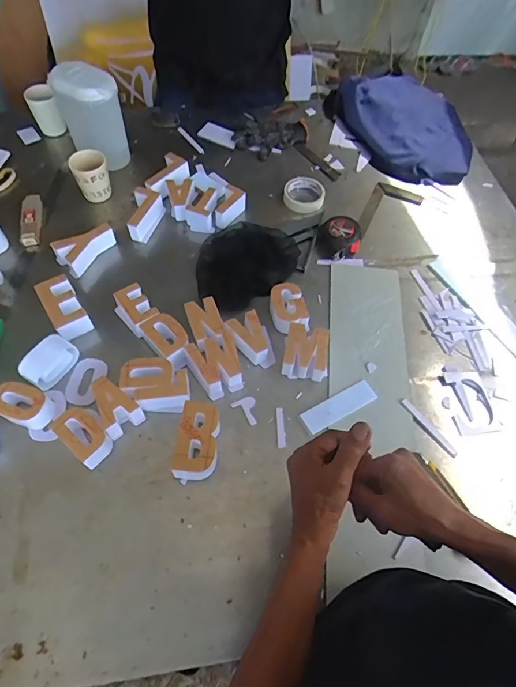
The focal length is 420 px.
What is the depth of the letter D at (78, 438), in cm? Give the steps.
Edge pixels: (63, 412), (105, 458)
Actual size ≈ 9.3 cm
Size in the image = √((105 − 63)² + (458 − 412)²) = 62 px
Depth = focal length × actual size / size in the image = 420 × 9.3 / 62 = 63.0 cm
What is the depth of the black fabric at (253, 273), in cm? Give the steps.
Edge pixels: (195, 267), (296, 267)
Actual size ≈ 20.3 cm
Size in the image = 296 − 195 = 101 px
Depth = focal length × actual size / size in the image = 420 × 20.3 / 101 = 84.4 cm
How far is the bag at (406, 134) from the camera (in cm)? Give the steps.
Edge pixels: (355, 76), (456, 185)
Actual size ≈ 38.2 cm
Size in the image = √((456 − 355)² + (185 − 76)²) = 149 px
Depth = focal length × actual size / size in the image = 420 × 38.2 / 149 = 107.7 cm
